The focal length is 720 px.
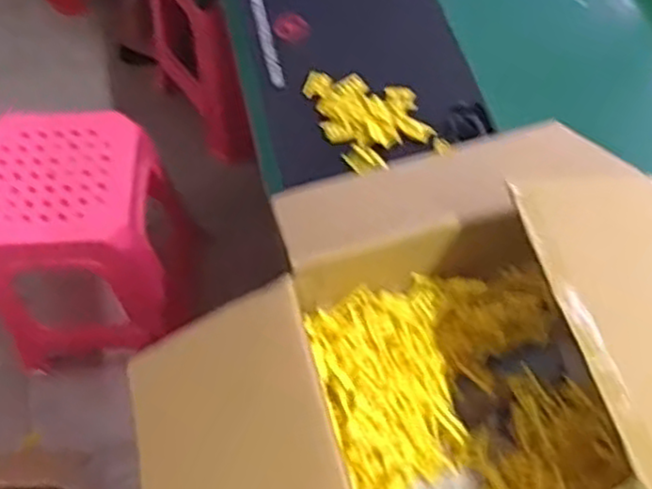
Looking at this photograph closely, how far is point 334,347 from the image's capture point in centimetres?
67.3

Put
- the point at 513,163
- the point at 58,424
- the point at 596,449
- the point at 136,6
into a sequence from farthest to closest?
1. the point at 136,6
2. the point at 58,424
3. the point at 513,163
4. the point at 596,449

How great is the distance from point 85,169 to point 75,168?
17 millimetres

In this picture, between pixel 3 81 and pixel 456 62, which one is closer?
pixel 456 62

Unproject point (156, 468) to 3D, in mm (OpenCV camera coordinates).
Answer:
(-142, 189, 602)

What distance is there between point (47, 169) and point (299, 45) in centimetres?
57.3

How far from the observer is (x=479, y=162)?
2.547 ft

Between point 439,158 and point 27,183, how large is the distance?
87.0 cm

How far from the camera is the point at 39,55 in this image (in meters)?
2.189

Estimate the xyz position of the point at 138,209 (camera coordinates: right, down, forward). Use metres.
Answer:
(-0.358, -0.067, 1.378)

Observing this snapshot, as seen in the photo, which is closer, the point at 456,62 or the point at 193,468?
the point at 193,468

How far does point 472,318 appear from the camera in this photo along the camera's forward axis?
27.96 inches

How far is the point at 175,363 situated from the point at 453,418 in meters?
0.270

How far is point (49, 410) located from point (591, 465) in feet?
4.773

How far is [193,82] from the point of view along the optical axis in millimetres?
2084

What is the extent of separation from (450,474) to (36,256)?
94.6 centimetres

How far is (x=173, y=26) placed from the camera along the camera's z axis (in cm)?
199.9

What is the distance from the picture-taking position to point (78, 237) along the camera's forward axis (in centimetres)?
128.9

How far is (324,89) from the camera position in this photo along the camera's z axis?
3.455 feet

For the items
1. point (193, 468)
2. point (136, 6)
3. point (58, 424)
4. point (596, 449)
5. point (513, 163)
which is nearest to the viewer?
point (193, 468)

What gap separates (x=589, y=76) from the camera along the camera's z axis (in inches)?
45.18

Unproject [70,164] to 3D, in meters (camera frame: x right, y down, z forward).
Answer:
(-0.488, -0.153, 1.376)
